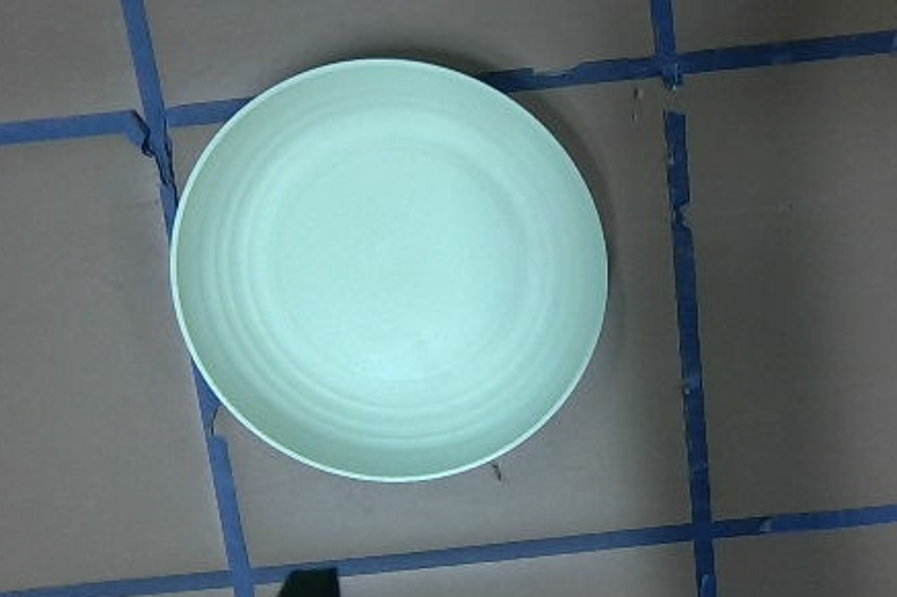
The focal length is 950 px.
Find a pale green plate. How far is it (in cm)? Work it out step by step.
Location: (393, 269)
Edge pixels: (171, 270), (608, 270)
Apparent size = 608 - 171 = 437 px
True size ≈ 19.9 cm
Distance = focal length * true size / apparent size = 950 * 19.9 / 437 = 43.3 cm
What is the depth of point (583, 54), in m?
0.442
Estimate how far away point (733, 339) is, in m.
0.473
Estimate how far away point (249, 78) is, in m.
0.441
